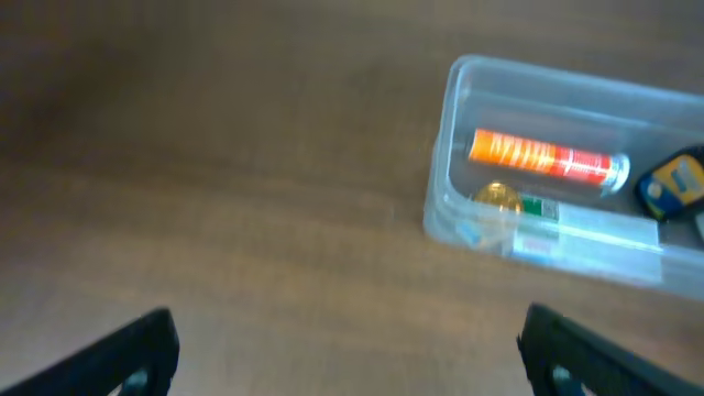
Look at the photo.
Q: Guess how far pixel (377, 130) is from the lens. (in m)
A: 0.368 m
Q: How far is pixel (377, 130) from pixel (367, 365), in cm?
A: 22.1 cm
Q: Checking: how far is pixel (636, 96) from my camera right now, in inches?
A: 10.8 in
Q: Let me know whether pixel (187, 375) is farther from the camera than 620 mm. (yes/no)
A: no
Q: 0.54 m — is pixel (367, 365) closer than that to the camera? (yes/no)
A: yes
